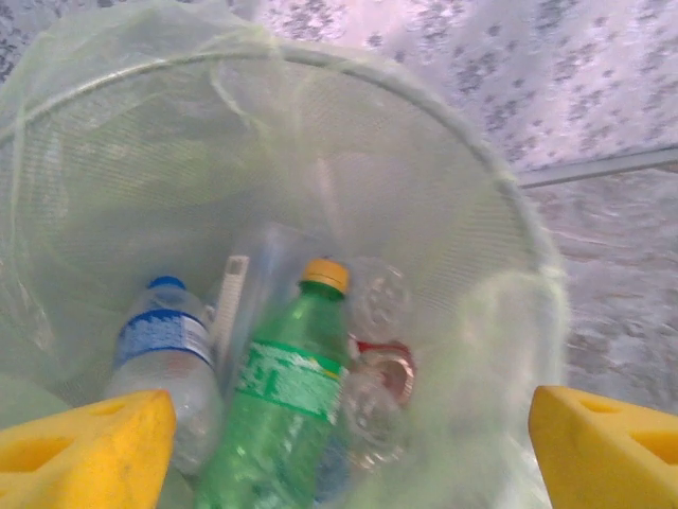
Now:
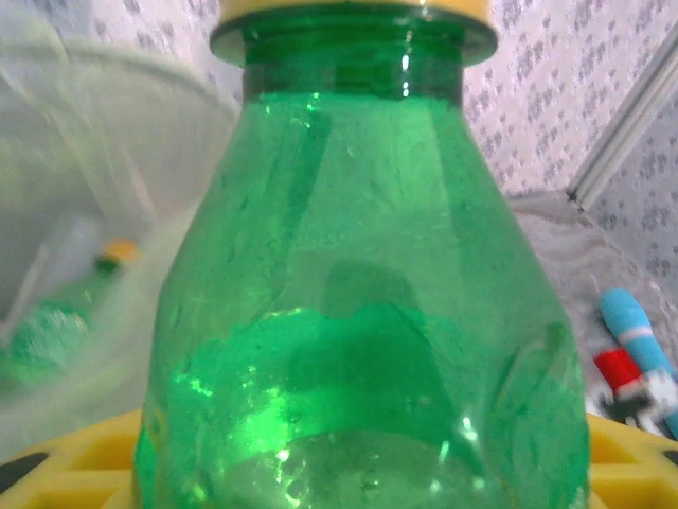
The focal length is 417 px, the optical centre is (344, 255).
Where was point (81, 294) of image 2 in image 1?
[306, 328]
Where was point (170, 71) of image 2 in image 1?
[395, 84]
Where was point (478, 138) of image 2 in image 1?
[650, 87]
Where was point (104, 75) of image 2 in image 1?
[317, 84]
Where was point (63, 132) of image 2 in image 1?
[261, 138]
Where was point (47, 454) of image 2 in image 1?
moved
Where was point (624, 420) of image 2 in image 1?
out of view
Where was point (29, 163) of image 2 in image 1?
[221, 166]
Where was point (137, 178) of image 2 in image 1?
[329, 184]
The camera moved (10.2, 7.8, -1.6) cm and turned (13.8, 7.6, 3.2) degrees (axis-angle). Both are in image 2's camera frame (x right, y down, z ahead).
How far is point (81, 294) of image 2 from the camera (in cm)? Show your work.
In image 1: (306, 328)
Lens distortion: small
With the camera's turn undone = (306, 328) rotated by (-13.8, -7.6, -3.2) degrees = (251, 445)
Shift in x = 251 - 81 = 170 px
Pixels from centre = 251 - 344 = -93 px
Depth = (focal length * move right - pixels from centre * move ahead) / shift = (417 * 10.2 - (-93) * (-1.6)) / 170 = (4253.4 - 148.8) / 170 = 4104.6 / 170 = 24.1 cm
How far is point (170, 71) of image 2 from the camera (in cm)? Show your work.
In image 1: (395, 84)
Lens distortion: small
With the camera's turn undone = (395, 84) rotated by (-13.8, -7.6, -3.2) degrees = (331, 193)
Shift in x = 331 - 170 = 161 px
Pixels from centre = 331 - 344 = -13 px
Depth = (focal length * move right - pixels from centre * move ahead) / shift = (417 * 10.2 - (-13) * (-1.6)) / 161 = (4253.4 - 20.8) / 161 = 4232.6 / 161 = 26.3 cm
